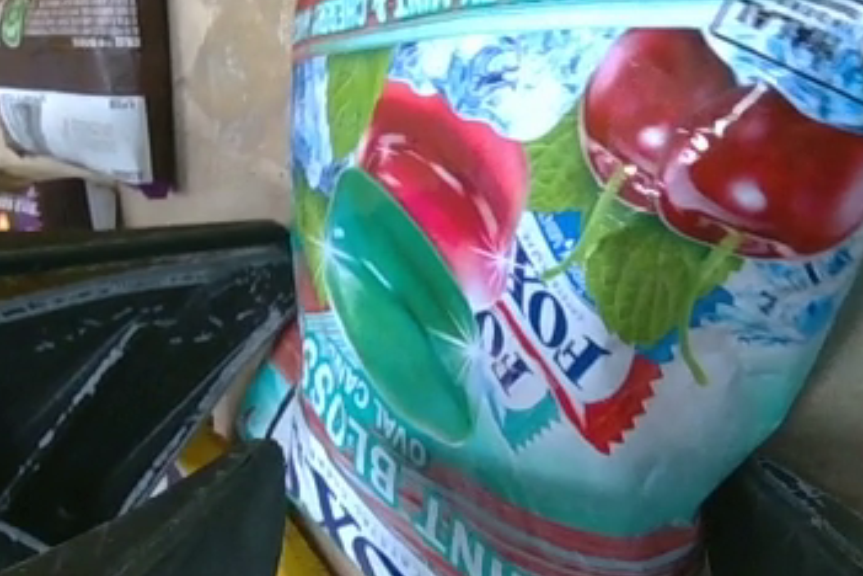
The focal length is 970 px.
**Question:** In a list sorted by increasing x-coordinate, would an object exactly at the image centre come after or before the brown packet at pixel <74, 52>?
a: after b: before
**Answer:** a: after

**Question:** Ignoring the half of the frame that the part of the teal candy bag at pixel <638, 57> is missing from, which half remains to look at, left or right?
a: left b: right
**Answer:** b: right

